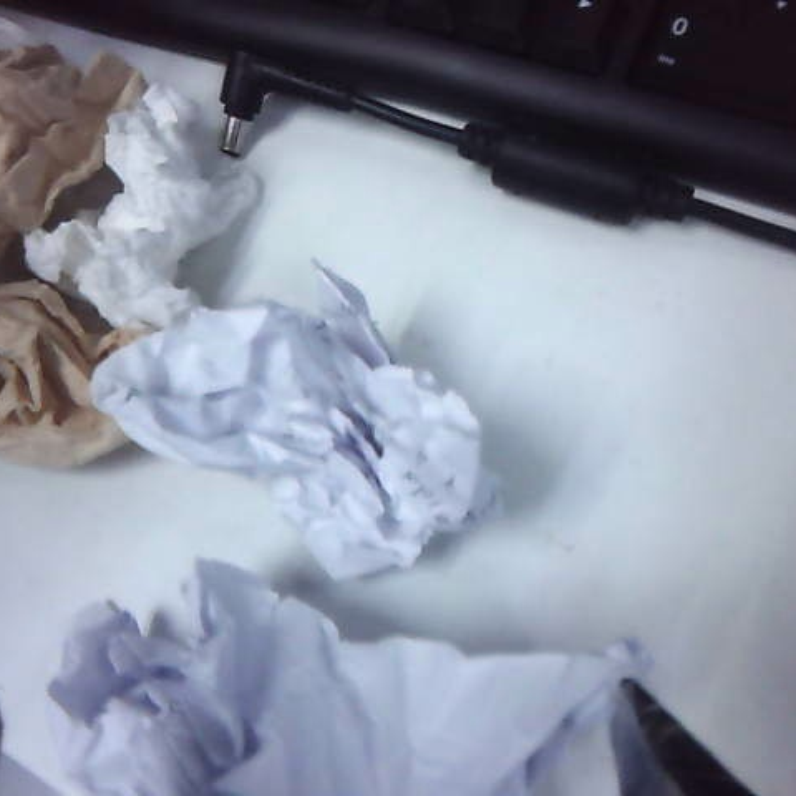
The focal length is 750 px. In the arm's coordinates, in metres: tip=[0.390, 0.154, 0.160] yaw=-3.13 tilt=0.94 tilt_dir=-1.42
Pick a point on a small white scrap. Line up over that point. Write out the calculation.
Small white scrap: pixel (148, 208)
Where the gripper would land: (394, 693)
Error right in the picture ≈ -0.060 m
Error up in the picture ≈ 0.113 m
Picture right, in the arm's axes = (cos(yaw), sin(yaw)) = (cos(-3.13), sin(-3.13)) = (-1.000, -0.012)
Picture up, in the arm's axes = (-sin(yaw), cos(yaw)) = (0.012, -1.000)
Move = error right × picture right + error up × picture up = -0.060 × (-1.000, -0.012) + 0.113 × (0.012, -1.000) = (0.061, -0.112) m
Goal = tip + move = (0.390, 0.154) + (0.061, -0.112) = (0.451, 0.042) m
Distance to move = √(0.061² + (-0.112)²) = 0.128 m
Lined up before moving (within 0.02 m)? 0.128 ≥ 0.02, so no
